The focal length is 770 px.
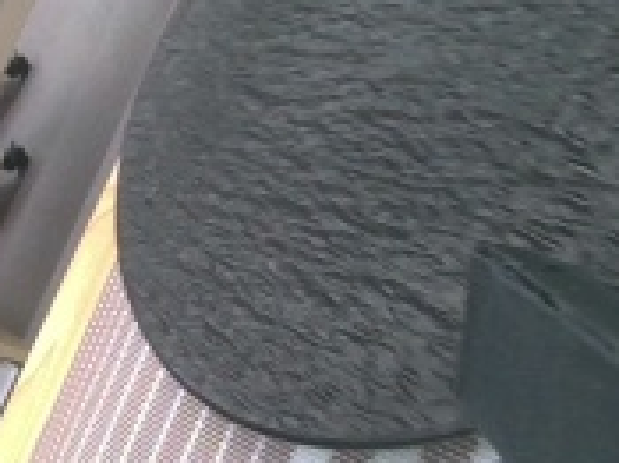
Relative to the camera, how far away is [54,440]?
0.28 meters

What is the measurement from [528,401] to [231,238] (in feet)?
0.48

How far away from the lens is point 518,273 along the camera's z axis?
97mm

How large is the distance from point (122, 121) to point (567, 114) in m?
1.42

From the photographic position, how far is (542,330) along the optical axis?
0.294 feet

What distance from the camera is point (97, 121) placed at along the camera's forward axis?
1.59m

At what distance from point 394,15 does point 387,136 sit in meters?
0.04

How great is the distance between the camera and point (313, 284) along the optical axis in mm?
206

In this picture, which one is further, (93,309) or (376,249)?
(93,309)

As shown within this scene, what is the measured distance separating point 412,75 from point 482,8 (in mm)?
23

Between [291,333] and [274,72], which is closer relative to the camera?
[291,333]

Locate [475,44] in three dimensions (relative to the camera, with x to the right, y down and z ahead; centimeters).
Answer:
(4.0, -4.8, 21.1)

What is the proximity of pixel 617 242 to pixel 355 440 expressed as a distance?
6.4cm

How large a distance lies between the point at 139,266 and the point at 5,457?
0.477 feet

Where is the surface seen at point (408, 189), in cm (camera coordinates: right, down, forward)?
(2.3, -1.1, 20.4)

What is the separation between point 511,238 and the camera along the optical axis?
0.18m

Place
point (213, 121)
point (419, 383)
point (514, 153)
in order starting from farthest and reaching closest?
point (213, 121), point (514, 153), point (419, 383)

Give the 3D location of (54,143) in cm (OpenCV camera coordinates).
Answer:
(-57.9, -20.4, 168.2)

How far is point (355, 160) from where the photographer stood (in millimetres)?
219

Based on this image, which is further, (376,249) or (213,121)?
(213,121)

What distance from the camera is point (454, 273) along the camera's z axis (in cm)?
18.4

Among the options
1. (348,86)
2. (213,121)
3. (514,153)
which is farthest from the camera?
(213,121)

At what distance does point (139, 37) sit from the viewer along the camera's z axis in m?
1.60
